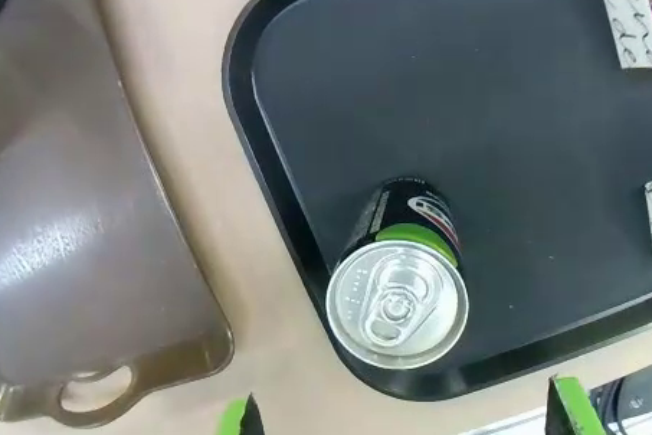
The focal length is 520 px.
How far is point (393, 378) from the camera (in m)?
0.331
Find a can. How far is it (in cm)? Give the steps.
Pixel: (396, 290)
Opposite edges: (334, 272), (461, 272)
Size in pixels = 461 − 334 = 127 px
True size ≈ 4.6 cm
Depth = focal length × true size ÷ size in pixels = 520 × 4.6 ÷ 127 = 18.8 cm
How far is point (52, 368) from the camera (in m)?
0.341
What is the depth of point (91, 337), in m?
0.329
